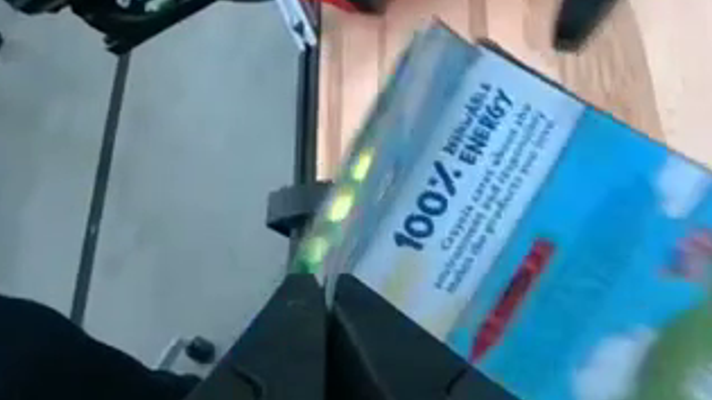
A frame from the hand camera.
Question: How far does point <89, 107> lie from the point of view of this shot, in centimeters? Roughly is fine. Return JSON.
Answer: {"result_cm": 252}

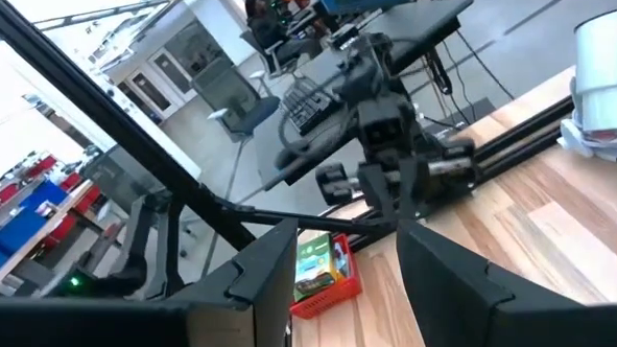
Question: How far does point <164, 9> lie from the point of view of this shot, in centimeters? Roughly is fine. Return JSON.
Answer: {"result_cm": 469}

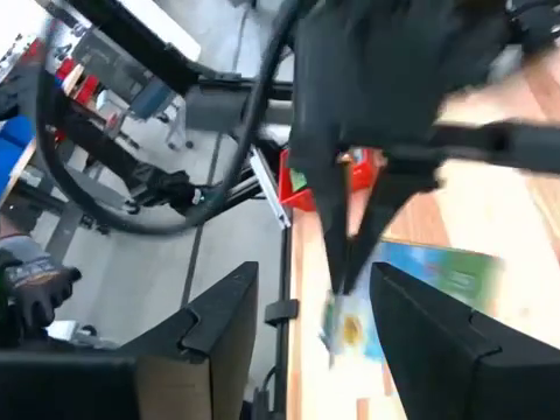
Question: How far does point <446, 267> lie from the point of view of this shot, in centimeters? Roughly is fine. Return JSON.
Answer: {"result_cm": 19}

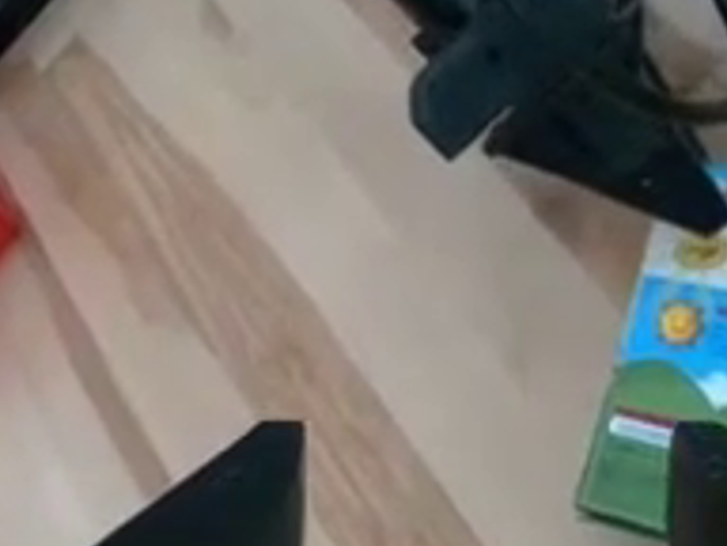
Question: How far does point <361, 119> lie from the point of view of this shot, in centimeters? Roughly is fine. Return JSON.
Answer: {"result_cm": 50}

